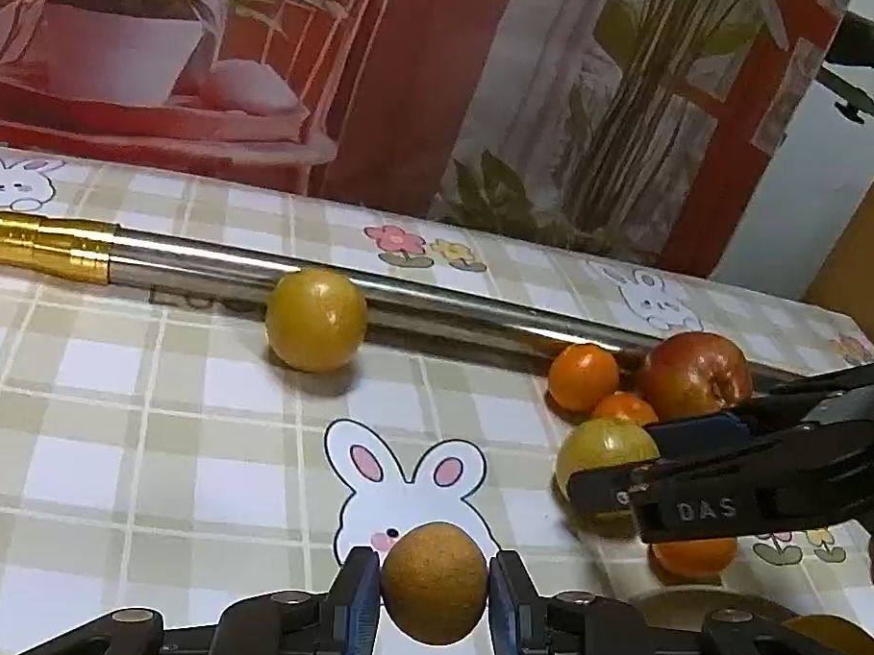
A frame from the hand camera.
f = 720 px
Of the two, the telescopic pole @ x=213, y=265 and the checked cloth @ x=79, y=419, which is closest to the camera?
checked cloth
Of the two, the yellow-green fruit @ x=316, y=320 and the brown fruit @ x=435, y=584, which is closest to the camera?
brown fruit
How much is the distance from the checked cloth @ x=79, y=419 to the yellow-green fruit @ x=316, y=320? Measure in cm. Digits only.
11.0
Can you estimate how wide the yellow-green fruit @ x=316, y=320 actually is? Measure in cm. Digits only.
4.6
